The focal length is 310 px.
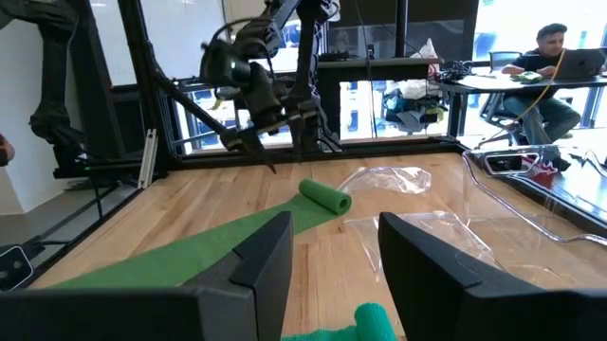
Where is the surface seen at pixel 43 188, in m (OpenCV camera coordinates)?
(-2.192, 0.136, 2.497)

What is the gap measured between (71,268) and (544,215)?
675 millimetres

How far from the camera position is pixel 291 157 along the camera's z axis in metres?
0.766

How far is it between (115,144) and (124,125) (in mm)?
189

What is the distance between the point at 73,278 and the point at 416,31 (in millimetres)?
3718

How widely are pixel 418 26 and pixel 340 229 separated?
138.88 inches

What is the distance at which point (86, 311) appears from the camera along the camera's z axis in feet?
0.116

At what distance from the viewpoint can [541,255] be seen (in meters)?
0.371

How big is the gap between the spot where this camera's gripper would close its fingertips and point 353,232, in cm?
35.0

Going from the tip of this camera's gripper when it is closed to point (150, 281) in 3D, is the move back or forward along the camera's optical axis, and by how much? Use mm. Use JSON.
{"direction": "forward", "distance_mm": 261}

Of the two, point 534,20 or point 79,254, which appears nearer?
point 79,254

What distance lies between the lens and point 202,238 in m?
0.456

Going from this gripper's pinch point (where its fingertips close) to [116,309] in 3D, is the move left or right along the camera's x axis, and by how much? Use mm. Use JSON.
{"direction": "left", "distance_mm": 33}

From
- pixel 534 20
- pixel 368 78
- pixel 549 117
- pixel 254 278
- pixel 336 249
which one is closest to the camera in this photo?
pixel 254 278

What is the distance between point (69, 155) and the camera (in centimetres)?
75.9

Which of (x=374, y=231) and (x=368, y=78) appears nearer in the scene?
(x=374, y=231)

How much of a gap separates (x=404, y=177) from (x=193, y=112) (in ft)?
1.652

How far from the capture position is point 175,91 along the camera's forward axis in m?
0.714

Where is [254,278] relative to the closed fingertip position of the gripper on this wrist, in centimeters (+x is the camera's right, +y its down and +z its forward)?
(-2.2, 0.3, -4.8)

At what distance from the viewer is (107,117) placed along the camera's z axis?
259.3 cm

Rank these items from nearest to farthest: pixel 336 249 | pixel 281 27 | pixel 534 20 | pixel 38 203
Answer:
pixel 336 249, pixel 281 27, pixel 38 203, pixel 534 20

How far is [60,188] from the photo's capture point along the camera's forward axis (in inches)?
104.75

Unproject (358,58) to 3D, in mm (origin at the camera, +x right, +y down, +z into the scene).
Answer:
(179, -415, 1119)

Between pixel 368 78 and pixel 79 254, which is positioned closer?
pixel 79 254

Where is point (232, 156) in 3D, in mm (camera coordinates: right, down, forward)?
(-196, -38, 790)

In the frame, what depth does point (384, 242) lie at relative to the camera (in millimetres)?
97

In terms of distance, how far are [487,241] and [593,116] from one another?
368.6 cm
